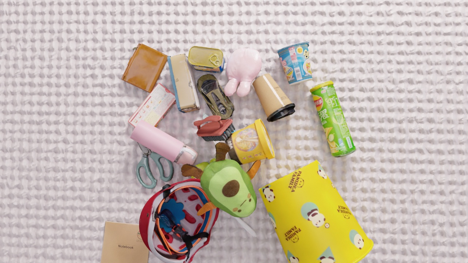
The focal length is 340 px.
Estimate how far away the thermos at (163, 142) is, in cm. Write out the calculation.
Edges: (134, 128), (194, 161)
True span parallel to the image plane ≈ 20.4 cm
Span in the image = sqrt((194 - 134)^2 + (161 - 128)^2) = 68 px
Depth = focal length * true span / span in the image = 340 * 20.4 / 68 = 102.0 cm
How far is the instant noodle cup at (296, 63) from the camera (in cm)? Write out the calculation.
Edges: (292, 44), (303, 81)
True span parallel to the image plane ≈ 11.4 cm
Span in the image = sqrt((303 - 292)^2 + (81 - 44)^2) = 39 px
Depth = focal length * true span / span in the image = 340 * 11.4 / 39 = 99.4 cm
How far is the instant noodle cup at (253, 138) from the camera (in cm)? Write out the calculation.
Edges: (228, 153), (269, 137)
True span parallel to the image plane ≈ 12.6 cm
Span in the image = sqrt((269 - 228)^2 + (153 - 137)^2) = 44 px
Depth = focal length * true span / span in the image = 340 * 12.6 / 44 = 97.4 cm
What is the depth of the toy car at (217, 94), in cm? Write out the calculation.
Edges: (201, 76), (228, 118)
True span parallel to the image plane ≈ 15.4 cm
Span in the image = sqrt((228 - 201)^2 + (118 - 76)^2) = 50 px
Depth = focal length * true span / span in the image = 340 * 15.4 / 50 = 104.7 cm
